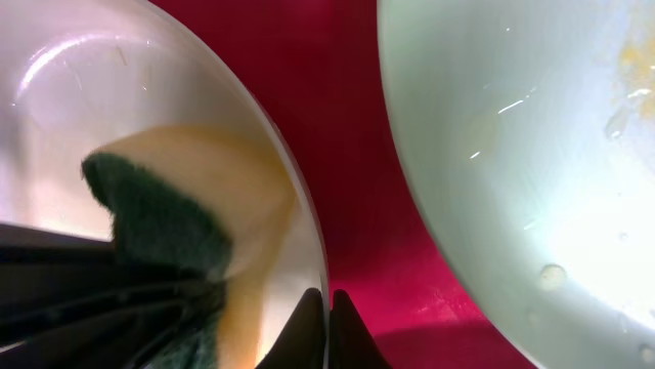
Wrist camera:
- If this photo were mirrored left to right, would the part of the white plate near <110, 73> end up on the right half?
A) no B) yes
- B
- If one sentence says the white plate near <110, 73> is not left of centre and another says the white plate near <110, 73> is not right of centre, which sentence is wrong, the second or the first?
A) the second B) the first
- B
